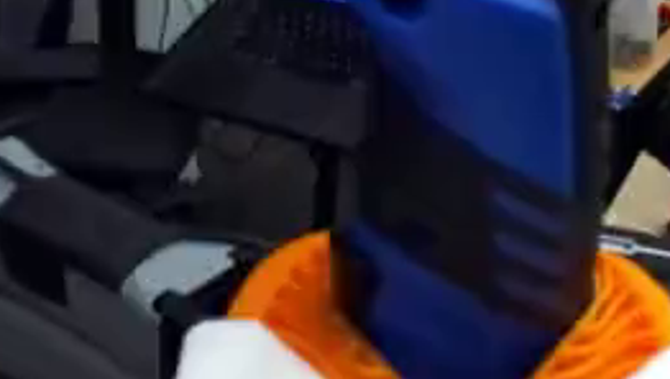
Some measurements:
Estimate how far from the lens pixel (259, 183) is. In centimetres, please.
255.1
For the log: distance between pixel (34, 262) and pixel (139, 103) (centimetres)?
140.4
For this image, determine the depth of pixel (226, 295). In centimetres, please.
41.9
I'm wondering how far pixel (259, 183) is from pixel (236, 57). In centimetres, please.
143.6
